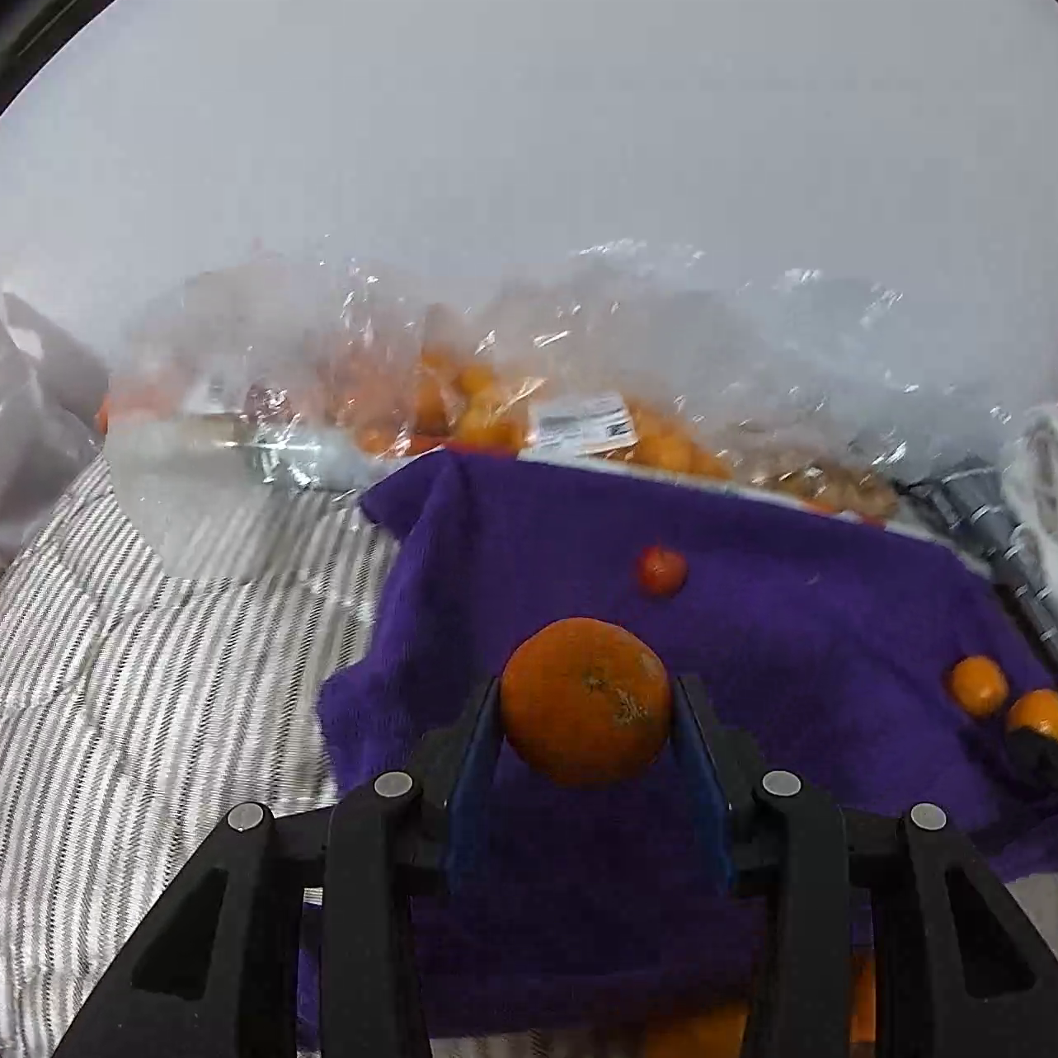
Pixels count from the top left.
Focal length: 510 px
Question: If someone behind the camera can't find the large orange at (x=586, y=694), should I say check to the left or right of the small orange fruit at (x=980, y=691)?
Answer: left

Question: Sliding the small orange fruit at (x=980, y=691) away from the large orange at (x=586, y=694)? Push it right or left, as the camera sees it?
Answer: right

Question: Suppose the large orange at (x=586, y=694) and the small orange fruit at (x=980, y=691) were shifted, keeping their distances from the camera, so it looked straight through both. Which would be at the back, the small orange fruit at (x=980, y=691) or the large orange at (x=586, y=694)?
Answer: the small orange fruit

